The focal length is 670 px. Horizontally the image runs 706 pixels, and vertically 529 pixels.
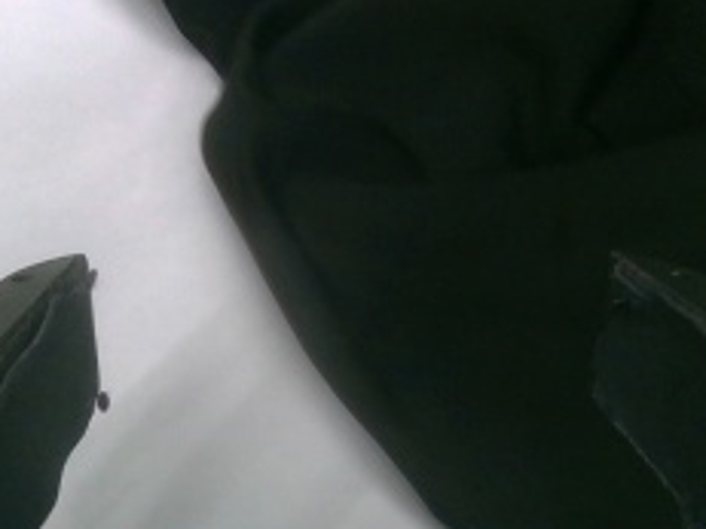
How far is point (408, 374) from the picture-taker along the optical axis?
0.12 metres

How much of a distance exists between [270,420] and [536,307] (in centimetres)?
5.6

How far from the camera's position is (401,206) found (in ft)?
0.46

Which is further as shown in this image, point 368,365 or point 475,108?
point 475,108

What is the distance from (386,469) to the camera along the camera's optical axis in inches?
5.00

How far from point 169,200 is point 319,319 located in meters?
0.05

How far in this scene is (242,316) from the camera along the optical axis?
0.442 ft

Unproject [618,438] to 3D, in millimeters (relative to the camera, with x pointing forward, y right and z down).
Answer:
(119, 45, 30)

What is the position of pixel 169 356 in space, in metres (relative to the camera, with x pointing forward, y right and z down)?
(0.129, -0.036, 0.018)

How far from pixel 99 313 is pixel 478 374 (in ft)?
0.24

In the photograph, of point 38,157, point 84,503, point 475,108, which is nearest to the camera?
point 84,503

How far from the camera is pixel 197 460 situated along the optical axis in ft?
0.40

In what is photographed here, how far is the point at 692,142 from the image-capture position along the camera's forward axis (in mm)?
172

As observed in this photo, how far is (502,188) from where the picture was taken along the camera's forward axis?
15.0 cm

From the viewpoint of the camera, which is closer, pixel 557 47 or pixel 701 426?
pixel 701 426

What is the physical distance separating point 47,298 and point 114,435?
0.160ft

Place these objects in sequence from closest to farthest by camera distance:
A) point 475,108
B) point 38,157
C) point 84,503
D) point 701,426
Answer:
point 701,426 → point 84,503 → point 38,157 → point 475,108

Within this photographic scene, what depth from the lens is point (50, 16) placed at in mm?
159

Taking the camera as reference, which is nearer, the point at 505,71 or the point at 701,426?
the point at 701,426

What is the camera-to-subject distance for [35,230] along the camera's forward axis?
0.14m

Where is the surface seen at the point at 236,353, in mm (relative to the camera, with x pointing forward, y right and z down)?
(131, -23, 18)

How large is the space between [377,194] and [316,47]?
0.05m

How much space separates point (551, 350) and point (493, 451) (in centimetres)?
2.5
